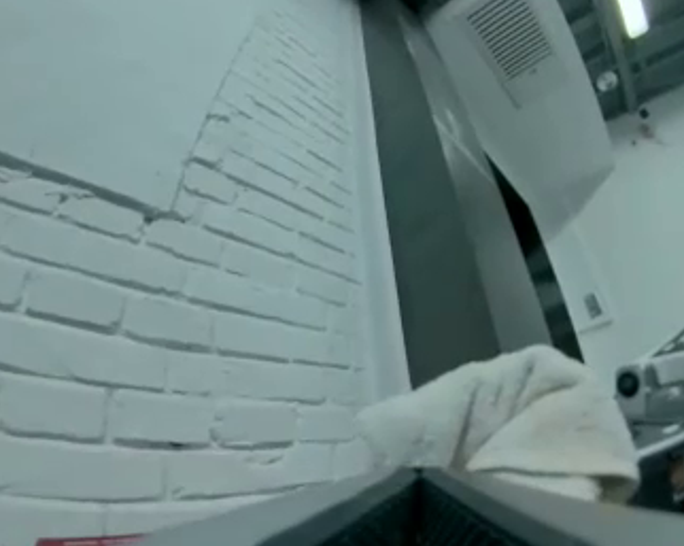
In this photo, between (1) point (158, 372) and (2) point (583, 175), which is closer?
(1) point (158, 372)

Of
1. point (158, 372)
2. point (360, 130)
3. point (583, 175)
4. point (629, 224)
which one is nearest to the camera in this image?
point (158, 372)

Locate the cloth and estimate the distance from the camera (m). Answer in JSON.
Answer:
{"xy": [510, 408], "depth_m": 0.100}

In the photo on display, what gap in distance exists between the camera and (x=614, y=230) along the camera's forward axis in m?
2.079

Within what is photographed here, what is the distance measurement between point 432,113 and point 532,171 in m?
2.145

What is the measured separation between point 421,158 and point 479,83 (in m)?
1.560

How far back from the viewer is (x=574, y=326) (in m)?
2.189

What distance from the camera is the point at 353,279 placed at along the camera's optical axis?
0.671 meters

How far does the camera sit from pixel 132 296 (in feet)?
1.265

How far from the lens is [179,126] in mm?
536

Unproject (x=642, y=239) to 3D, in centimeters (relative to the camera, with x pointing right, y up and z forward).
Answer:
(234.2, 34.8, 187.8)

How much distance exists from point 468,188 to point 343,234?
314 millimetres

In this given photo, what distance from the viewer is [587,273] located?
2.206 m

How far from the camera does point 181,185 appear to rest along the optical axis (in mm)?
499

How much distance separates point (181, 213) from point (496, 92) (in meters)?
2.144

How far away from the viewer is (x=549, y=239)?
2550 mm

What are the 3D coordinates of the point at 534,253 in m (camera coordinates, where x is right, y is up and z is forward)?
(1.776, 0.216, 2.655)

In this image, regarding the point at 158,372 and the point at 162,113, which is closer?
the point at 158,372
